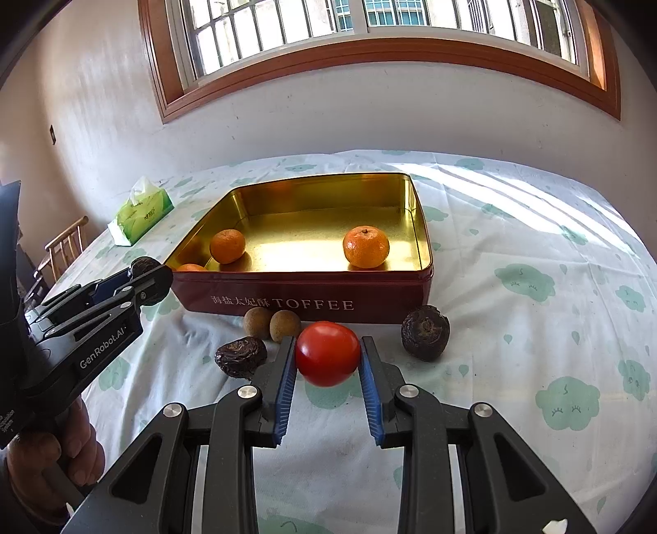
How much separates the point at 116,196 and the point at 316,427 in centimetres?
174.8

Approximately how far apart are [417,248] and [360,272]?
0.113 m

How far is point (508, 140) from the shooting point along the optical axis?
1.441ft

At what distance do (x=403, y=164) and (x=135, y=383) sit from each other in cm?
51.3

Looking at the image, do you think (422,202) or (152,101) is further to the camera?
(152,101)

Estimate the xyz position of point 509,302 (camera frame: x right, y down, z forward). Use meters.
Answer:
(0.154, 0.019, 0.174)

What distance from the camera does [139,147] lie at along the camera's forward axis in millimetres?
814

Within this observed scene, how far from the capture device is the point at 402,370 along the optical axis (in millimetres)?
154

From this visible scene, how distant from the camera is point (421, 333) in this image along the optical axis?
0.501 ft

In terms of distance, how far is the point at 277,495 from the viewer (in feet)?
0.343

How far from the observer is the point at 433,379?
145 millimetres

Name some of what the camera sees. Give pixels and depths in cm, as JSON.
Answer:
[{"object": "tin", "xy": [304, 302], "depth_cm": 18.2}, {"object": "red tomato", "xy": [327, 353], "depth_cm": 10.4}]

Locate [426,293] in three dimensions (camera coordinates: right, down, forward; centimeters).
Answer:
(6.8, 0.9, 16.3)

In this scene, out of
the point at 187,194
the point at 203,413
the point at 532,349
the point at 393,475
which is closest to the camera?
the point at 203,413

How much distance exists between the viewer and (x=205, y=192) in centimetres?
49.1

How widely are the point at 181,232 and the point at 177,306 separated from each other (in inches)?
7.37

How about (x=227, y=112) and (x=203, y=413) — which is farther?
(x=227, y=112)

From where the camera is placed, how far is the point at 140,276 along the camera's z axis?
0.463ft
